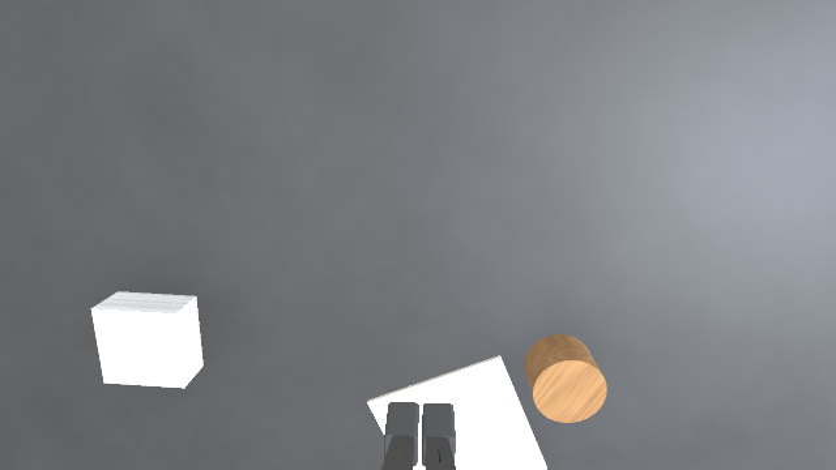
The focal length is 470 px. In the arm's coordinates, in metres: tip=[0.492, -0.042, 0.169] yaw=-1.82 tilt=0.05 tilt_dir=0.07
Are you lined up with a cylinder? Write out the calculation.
Cylinder: at (564, 379)
Spot straight below the gripper: (428, 267)
Offset right in the image ≈ 0.076 m
Offset up in the image ≈ -0.051 m
Image right, in the arm's axes = (cos(yaw), sin(yaw)) = (cos(-1.82), sin(-1.82)) = (-0.247, -0.969)
Image up, in the arm's axes = (-sin(yaw), cos(yaw)) = (0.969, -0.247)
Move = offset right · image right + offset up · image up = 0.076 · (-0.247, -0.969) + (-0.051) · (0.969, -0.247) = (-0.068, -0.061) m
Target = tip + move = (0.492, -0.042) + (-0.068, -0.061) = (0.424, -0.103) m
Length of the move = √((-0.068)² + (-0.061)²) = 0.091 m
Lined up (within 0.02 m)? 0.091 ≥ 0.02, so no
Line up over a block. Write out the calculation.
Block: at (148, 338)
Spot straight below the gripper: (428, 267)
Offset right in the image ≈ -0.155 m
Offset up in the image ≈ -0.038 m
Image right, in the arm's axes = (cos(yaw), sin(yaw)) = (cos(-1.82), sin(-1.82)) = (-0.247, -0.969)
Image up, in the arm's axes = (-sin(yaw), cos(yaw)) = (0.969, -0.247)
Move = offset right · image right + offset up · image up = -0.155 · (-0.247, -0.969) + (-0.038) · (0.969, -0.247) = (0.001, 0.160) m
Target = tip + move = (0.492, -0.042) + (0.001, 0.160) = (0.493, 0.118) m
Length of the move = √(0.001² + 0.160²) = 0.160 m
Lined up to begin with (within 0.02 m)? 0.160 ≥ 0.02, so no
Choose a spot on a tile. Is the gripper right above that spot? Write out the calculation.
Tile: at (478, 417)
Spot straight below the gripper: (428, 267)
Offset right in the image ≈ 0.034 m
Offset up in the image ≈ -0.099 m
Image right, in the arm's axes = (cos(yaw), sin(yaw)) = (cos(-1.82), sin(-1.82)) = (-0.247, -0.969)
Image up, in the arm's axes = (-sin(yaw), cos(yaw)) = (0.969, -0.247)
Move = offset right · image right + offset up · image up = 0.034 · (-0.247, -0.969) + (-0.099) · (0.969, -0.247) = (-0.104, -0.008) m
Target = tip + move = (0.492, -0.042) + (-0.104, -0.008) = (0.388, -0.050) m
Length of the move = √((-0.104)² + (-0.008)²) = 0.104 m
Lined up (within 0.02 m)? 0.104 ≥ 0.02, so no
